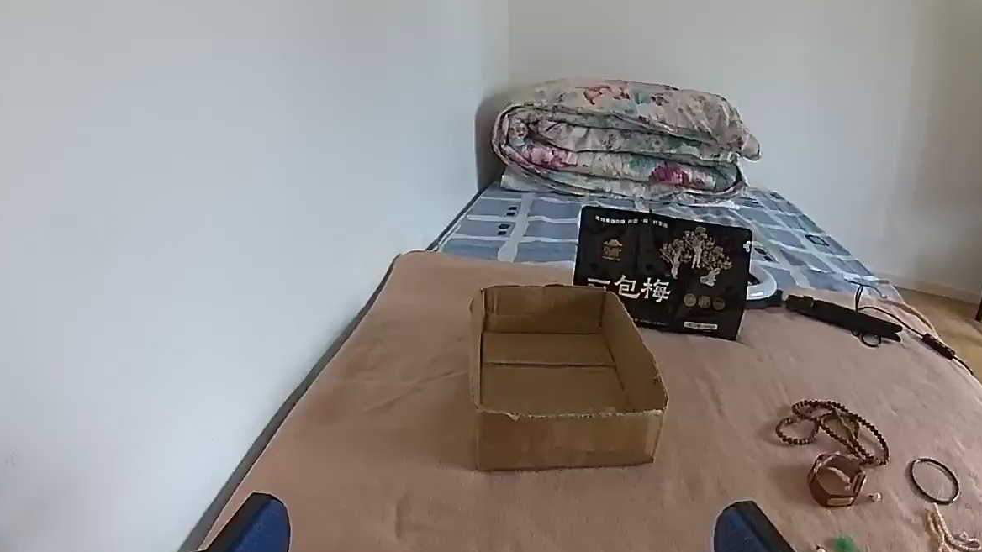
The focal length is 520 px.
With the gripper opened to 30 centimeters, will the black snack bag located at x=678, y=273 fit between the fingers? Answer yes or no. Yes
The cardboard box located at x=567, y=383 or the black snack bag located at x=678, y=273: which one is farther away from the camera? black snack bag
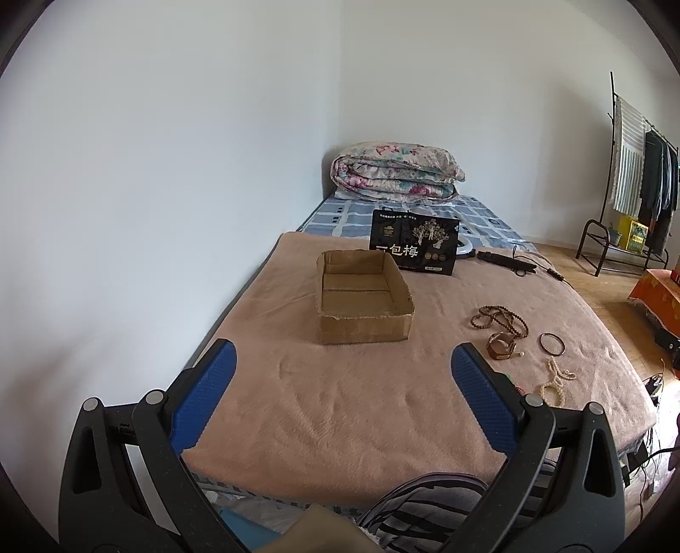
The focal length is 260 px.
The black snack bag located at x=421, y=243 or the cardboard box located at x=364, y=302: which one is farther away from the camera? black snack bag
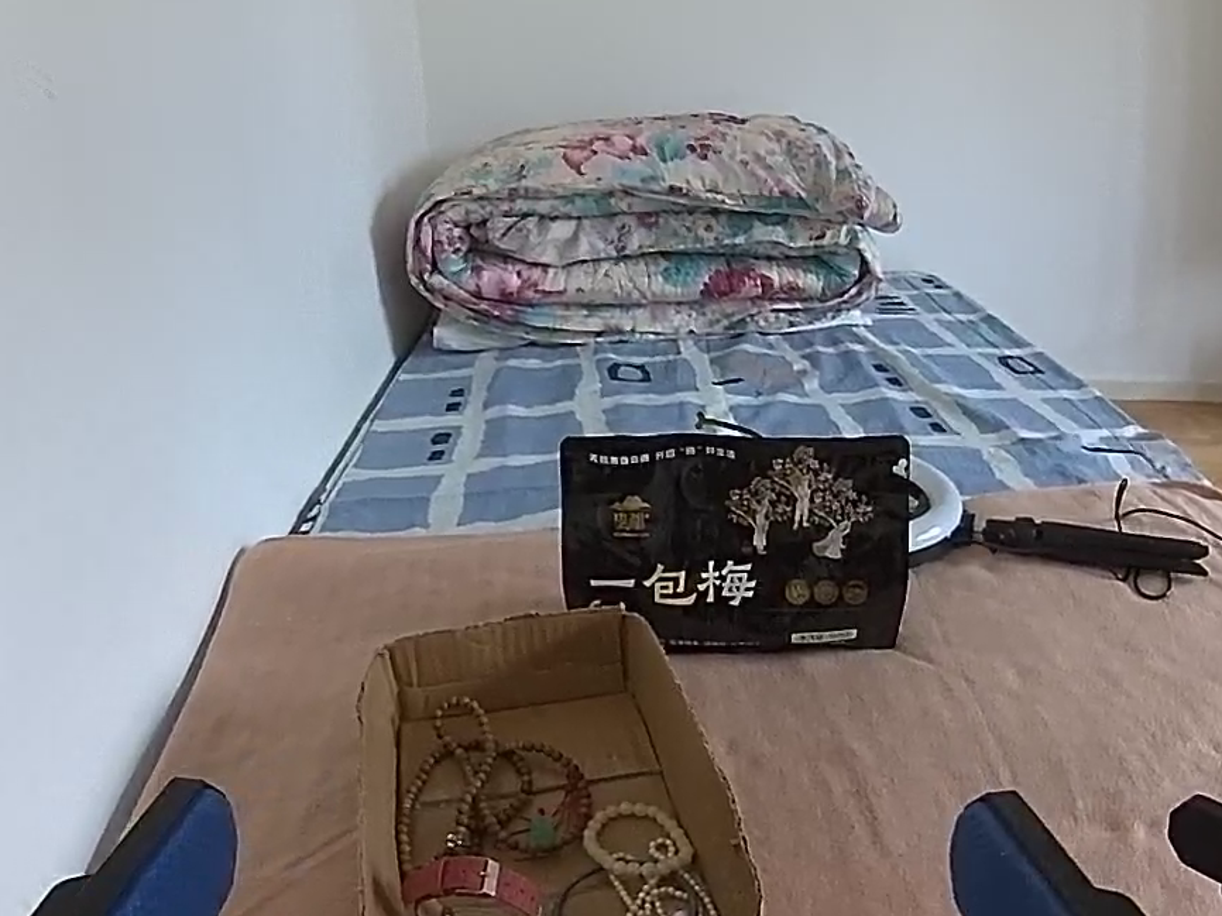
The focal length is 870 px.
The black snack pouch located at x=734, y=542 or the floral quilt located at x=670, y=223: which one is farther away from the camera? floral quilt
